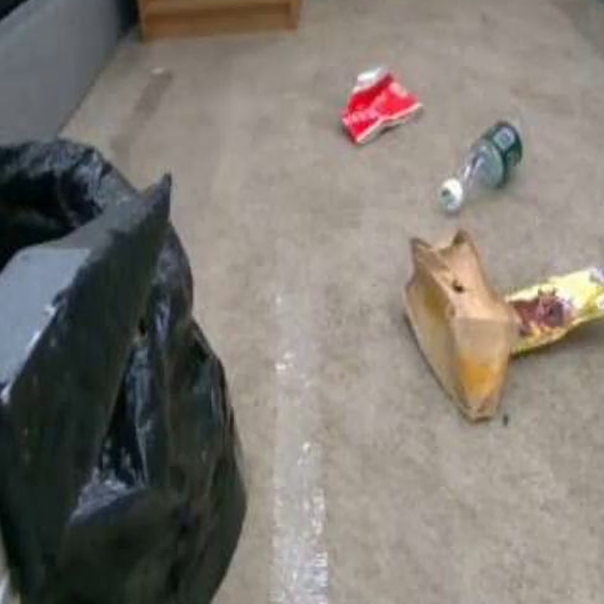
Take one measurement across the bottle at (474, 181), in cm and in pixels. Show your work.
Real size ≈ 15.2 cm
Opposite edges: (450, 214), (516, 129)
Size in the image = sqrt((516 - 450)^2 + (214 - 129)^2) = 108 px
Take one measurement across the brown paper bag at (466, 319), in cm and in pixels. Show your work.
Real size ≈ 9.8 cm
Opposite edges: (420, 345), (502, 300)
Size in the image = sqrt((502 - 420)^2 + (345 - 300)^2) = 94 px
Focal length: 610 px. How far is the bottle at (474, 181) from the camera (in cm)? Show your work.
Distance from the camera = focal length * real size / size in the image = 610 * 15.2 / 108 = 85.9 cm
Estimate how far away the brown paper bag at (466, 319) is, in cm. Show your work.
Distance from the camera = focal length * real size / size in the image = 610 * 9.8 / 94 = 63.6 cm
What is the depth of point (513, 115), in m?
1.14
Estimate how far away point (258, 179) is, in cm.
101.9
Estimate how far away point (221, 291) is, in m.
0.80
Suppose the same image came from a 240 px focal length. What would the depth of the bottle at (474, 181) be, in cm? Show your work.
Distance from the camera = focal length * real size / size in the image = 240 * 15.2 / 108 = 33.8 cm
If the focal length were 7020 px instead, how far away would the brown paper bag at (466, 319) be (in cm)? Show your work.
Distance from the camera = focal length * real size / size in the image = 7020 * 9.8 / 94 = 731.9 cm
